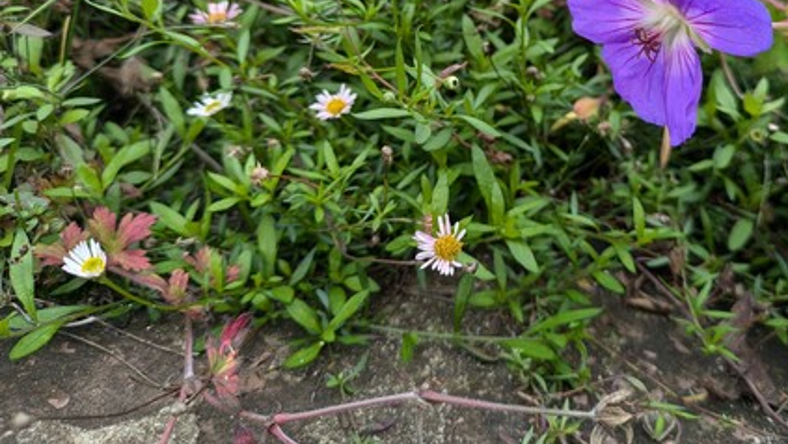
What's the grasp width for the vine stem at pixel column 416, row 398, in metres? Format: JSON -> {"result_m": 0.003}
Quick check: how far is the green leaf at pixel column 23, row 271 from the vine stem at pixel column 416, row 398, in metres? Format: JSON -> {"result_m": 0.107}
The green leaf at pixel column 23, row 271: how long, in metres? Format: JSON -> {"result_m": 0.023}
